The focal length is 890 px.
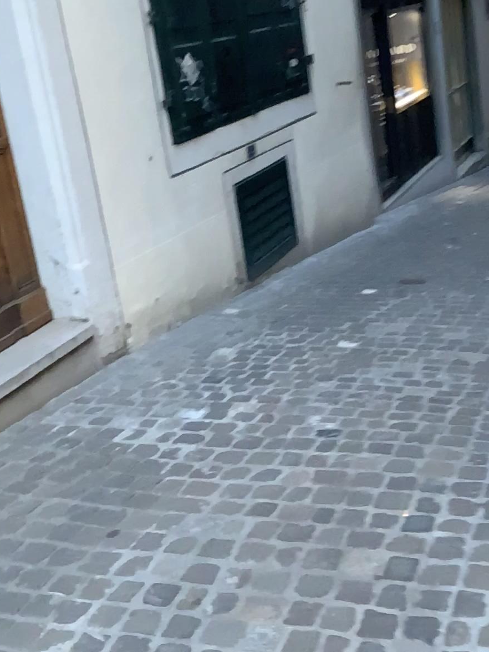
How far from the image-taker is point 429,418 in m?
3.14

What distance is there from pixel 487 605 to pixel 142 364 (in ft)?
7.43

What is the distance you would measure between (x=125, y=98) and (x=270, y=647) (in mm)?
2880

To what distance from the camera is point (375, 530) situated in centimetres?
244

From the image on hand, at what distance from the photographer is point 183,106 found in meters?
4.64

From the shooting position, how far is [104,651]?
2093 mm

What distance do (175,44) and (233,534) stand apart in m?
2.89

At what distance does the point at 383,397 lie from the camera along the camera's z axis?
337 cm

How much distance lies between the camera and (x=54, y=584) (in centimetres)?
238

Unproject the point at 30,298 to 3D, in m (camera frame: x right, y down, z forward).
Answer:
(-0.95, -0.13, 3.96)

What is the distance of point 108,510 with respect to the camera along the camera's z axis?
107 inches

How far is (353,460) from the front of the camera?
2.87 meters

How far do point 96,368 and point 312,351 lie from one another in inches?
38.1

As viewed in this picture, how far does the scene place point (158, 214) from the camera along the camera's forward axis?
4.48 metres

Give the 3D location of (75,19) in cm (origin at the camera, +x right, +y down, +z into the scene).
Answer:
(-75, -136, 384)

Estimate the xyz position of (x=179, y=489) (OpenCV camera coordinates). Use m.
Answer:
(-0.20, 0.50, 2.81)
